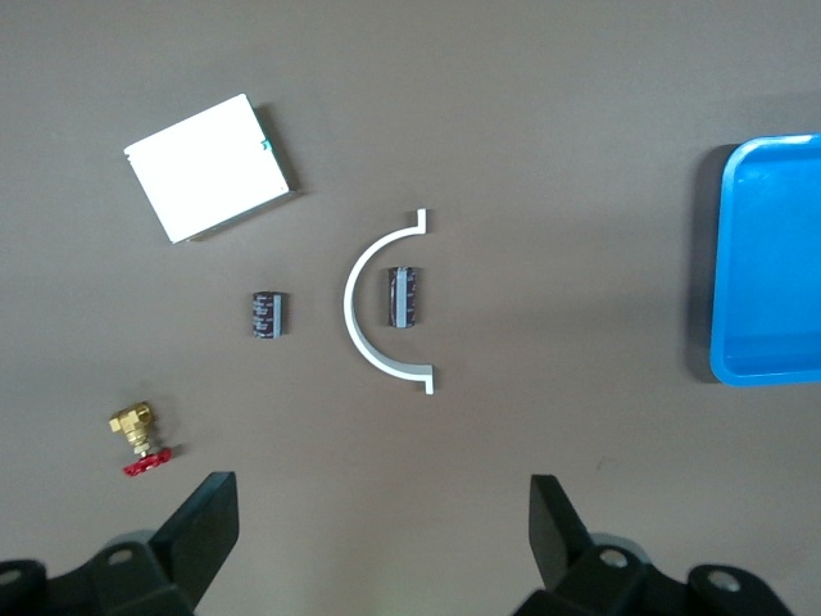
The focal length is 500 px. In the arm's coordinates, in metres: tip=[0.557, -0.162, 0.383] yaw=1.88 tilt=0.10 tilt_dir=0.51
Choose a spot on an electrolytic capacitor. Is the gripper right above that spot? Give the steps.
Electrolytic capacitor: at (403, 276)
Where the gripper would land: (397, 309)
Gap right in the picture ≈ 0.007 m
Gap up in the picture ≈ 0.034 m
Picture right, in the arm's axes = (cos(yaw), sin(yaw)) = (cos(1.88), sin(1.88)) = (-0.304, 0.953)
Picture up, in the arm's axes = (-sin(yaw), cos(yaw)) = (-0.953, -0.304)
Move = gap right × picture right + gap up × picture up = 0.007 × (-0.304, 0.953) + 0.034 × (-0.953, -0.304) = (-0.035, -0.004) m
New position = tip + move = (0.557, -0.162) + (-0.035, -0.004) = (0.522, -0.166) m
Length of the move = √((-0.035)² + (-0.004)²) = 0.035 m
Lined up (within 0.02 m)? 0.035 ≥ 0.02, so no
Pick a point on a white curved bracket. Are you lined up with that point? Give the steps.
White curved bracket: at (420, 372)
Where the gripper would land: (397, 309)
Gap right in the picture ≈ 0.022 m
Gap up in the picture ≈ -0.074 m
Picture right, in the arm's axes = (cos(yaw), sin(yaw)) = (cos(1.88), sin(1.88)) = (-0.304, 0.953)
Picture up, in the arm's axes = (-sin(yaw), cos(yaw)) = (-0.953, -0.304)
Move = gap right × picture right + gap up × picture up = 0.022 × (-0.304, 0.953) + (-0.074) × (-0.953, -0.304) = (0.064, 0.043) m
New position = tip + move = (0.557, -0.162) + (0.064, 0.043) = (0.621, -0.119) m
Length of the move = √(0.064² + 0.043²) = 0.077 m
Lined up (within 0.02 m)? 0.077 ≥ 0.02, so no
